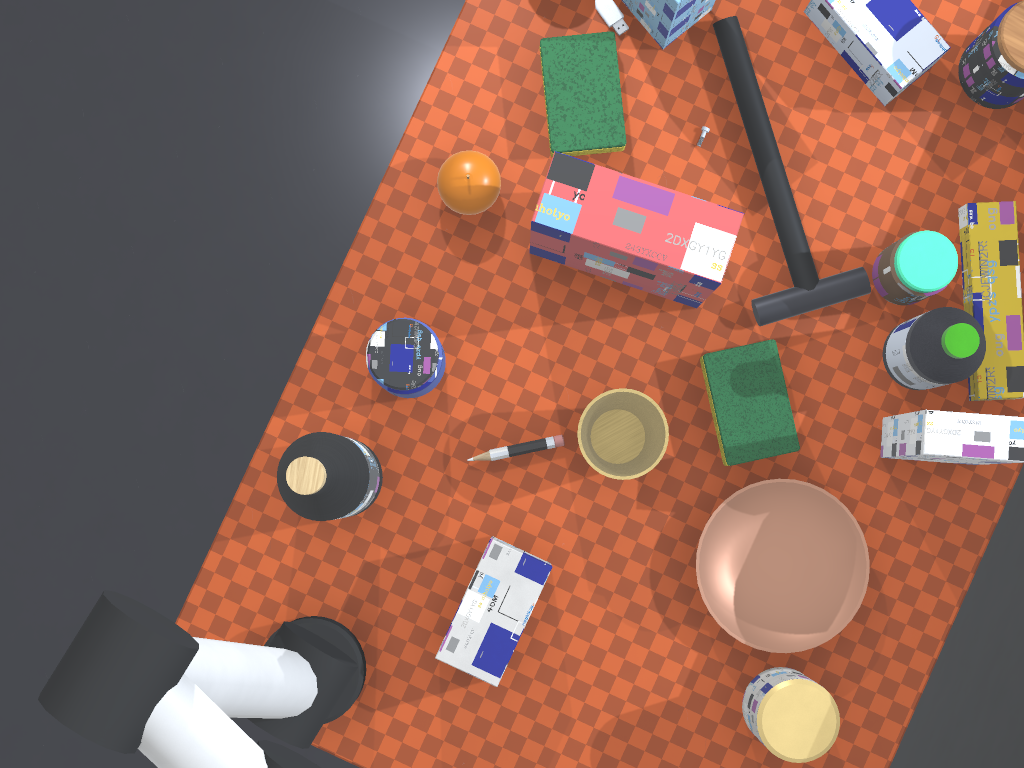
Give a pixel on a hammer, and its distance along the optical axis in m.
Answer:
(780, 197), 1.664 m

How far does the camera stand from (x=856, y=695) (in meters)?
1.662

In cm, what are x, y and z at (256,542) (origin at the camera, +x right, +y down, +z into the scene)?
(-24.4, 15.1, 167.2)

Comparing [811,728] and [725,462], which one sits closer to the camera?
[811,728]

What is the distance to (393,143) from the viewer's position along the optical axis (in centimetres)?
260.1

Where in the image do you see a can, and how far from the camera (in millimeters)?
(791, 714), 1552 millimeters

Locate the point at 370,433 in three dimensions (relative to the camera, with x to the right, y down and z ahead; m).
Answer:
(-0.136, 0.047, 1.678)

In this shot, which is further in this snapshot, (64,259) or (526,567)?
(64,259)

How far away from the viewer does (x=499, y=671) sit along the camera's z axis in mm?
1583

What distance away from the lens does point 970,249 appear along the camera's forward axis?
1.651m

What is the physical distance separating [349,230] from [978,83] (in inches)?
45.99

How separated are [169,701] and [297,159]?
1.522 m

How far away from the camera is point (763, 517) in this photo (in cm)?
166.7

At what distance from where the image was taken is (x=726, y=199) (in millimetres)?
1690

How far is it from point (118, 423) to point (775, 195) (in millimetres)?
1256

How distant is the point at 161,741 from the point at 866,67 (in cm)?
92.0

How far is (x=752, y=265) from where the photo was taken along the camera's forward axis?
1686 millimetres

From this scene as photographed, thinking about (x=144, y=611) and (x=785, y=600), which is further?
(x=785, y=600)

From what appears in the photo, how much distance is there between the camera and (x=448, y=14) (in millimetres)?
2612
